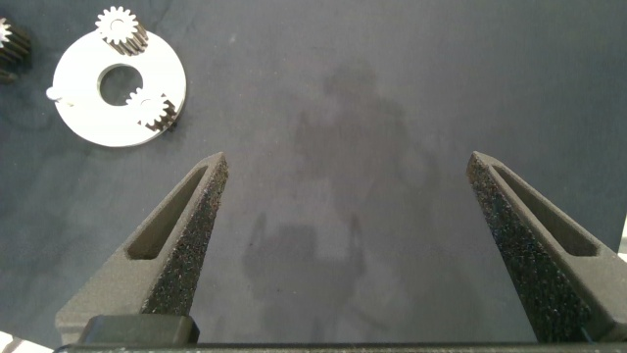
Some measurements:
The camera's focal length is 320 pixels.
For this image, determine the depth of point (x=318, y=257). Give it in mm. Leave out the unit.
348

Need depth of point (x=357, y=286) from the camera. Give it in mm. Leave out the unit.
348

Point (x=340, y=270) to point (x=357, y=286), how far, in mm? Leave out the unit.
26

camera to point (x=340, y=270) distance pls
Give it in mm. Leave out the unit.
348

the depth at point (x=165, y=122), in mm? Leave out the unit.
341

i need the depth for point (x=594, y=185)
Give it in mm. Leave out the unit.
383

